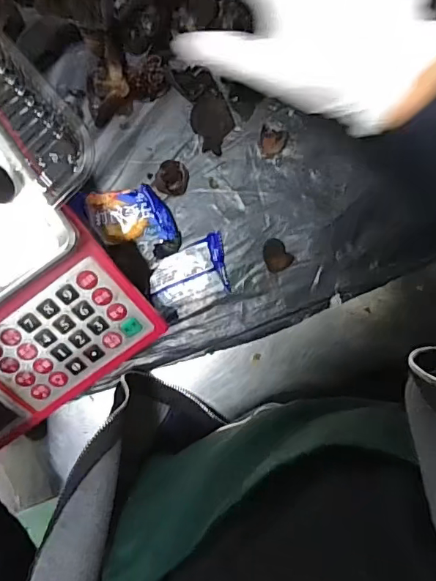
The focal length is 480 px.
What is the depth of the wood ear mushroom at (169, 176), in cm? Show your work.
Opposite edges: (171, 159), (171, 196)
Actual span ≈ 3.1 cm
Span in the image = 196 − 159 = 37 px
Distance = focal length × actual span / span in the image = 480 × 3.1 / 37 = 40.2 cm
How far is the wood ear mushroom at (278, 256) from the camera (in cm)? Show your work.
Opposite edges: (265, 241), (287, 269)
Actual span ≈ 2.9 cm
Span in the image = √((287 − 265)² + (269 − 241)²) = 36 px
Distance = focal length × actual span / span in the image = 480 × 2.9 / 36 = 38.7 cm
